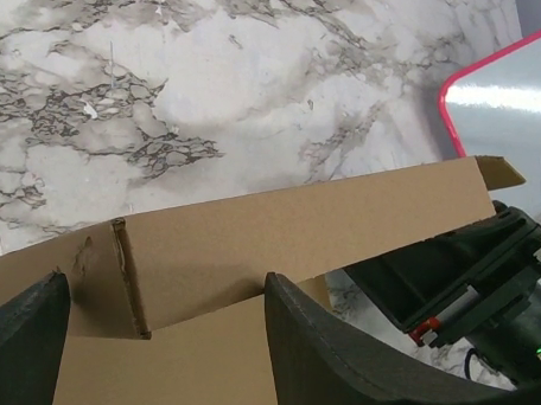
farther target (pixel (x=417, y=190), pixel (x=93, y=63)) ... pixel (x=93, y=63)
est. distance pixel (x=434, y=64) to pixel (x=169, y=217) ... 0.48 meters
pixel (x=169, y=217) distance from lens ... 0.13 meters
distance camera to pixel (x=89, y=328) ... 0.14 meters
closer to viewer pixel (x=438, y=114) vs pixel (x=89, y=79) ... pixel (x=89, y=79)
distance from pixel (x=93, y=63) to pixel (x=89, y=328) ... 0.18 meters
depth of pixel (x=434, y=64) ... 0.55 meters
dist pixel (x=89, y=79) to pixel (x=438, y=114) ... 0.38 meters
